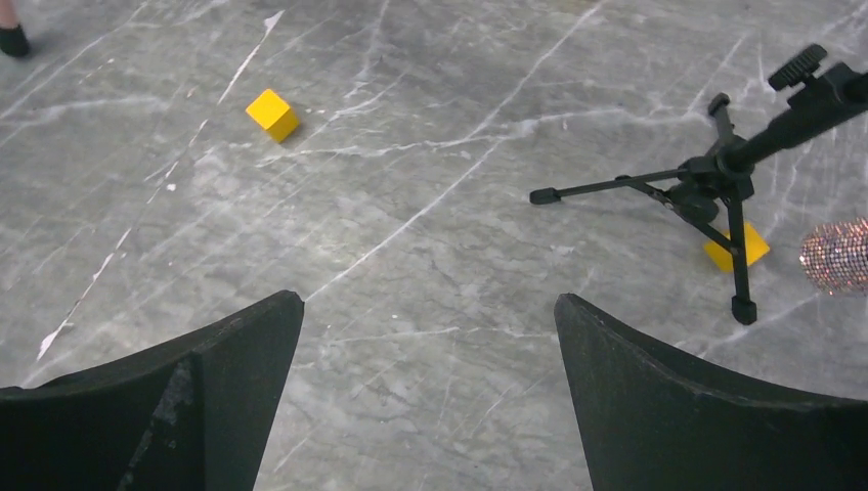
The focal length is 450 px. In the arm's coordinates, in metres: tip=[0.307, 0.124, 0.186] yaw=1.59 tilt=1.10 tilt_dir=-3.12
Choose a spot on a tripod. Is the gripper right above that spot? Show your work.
Tripod: pixel (830, 101)
Spot straight below the gripper: (437, 324)
Offset right in the picture ≈ 0.171 m
Offset up in the picture ≈ 0.086 m
Picture right, in the arm's axes = (cos(yaw), sin(yaw)) = (cos(1.59), sin(1.59)) = (-0.019, 1.000)
Picture up, in the arm's axes = (-sin(yaw), cos(yaw)) = (-1.000, -0.019)
Move = offset right × picture right + offset up × picture up = 0.171 × (-0.019, 1.000) + 0.086 × (-1.000, -0.019) = (-0.089, 0.169) m
Goal = tip + move = (0.307, 0.124) + (-0.089, 0.169) = (0.218, 0.293) m
Distance to move = √((-0.089)² + 0.169²) = 0.191 m
Lined up (within 0.02 m)? 0.191 ≥ 0.02, so no
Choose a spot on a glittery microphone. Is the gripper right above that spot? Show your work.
Glittery microphone: pixel (833, 258)
Spot straight below the gripper: (437, 324)
Offset right in the picture ≈ 0.191 m
Offset up in the picture ≈ 0.025 m
Picture right, in the arm's axes = (cos(yaw), sin(yaw)) = (cos(1.59), sin(1.59)) = (-0.019, 1.000)
Picture up, in the arm's axes = (-sin(yaw), cos(yaw)) = (-1.000, -0.019)
Move = offset right × picture right + offset up × picture up = 0.191 × (-0.019, 1.000) + 0.025 × (-1.000, -0.019) = (-0.029, 0.191) m
Goal = tip + move = (0.307, 0.124) + (-0.029, 0.191) = (0.278, 0.315) m
Distance to move = √((-0.029)² + 0.191²) = 0.193 m
Lined up (within 0.02 m)? 0.193 ≥ 0.02, so no
